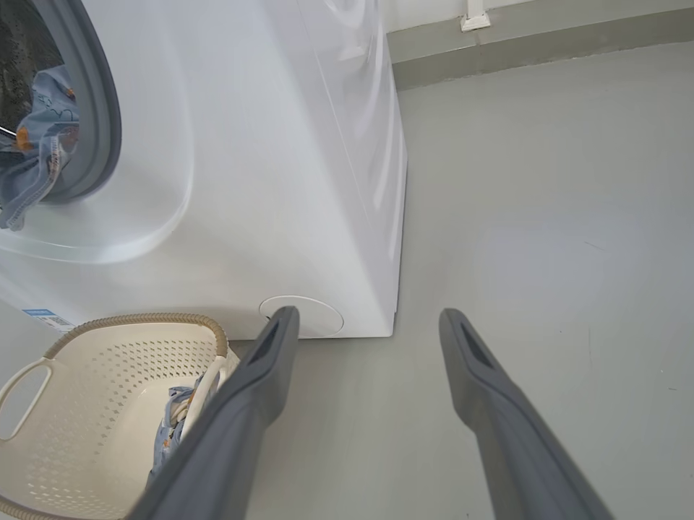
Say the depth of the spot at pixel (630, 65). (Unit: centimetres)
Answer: 71.2cm
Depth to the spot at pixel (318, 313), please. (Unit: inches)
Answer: 17.5in
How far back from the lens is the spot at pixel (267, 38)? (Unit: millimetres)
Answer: 201mm
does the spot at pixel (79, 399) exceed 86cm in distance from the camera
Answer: No
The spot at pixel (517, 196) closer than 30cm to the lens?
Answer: No
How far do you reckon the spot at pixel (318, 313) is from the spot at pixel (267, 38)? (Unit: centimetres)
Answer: 31.1cm
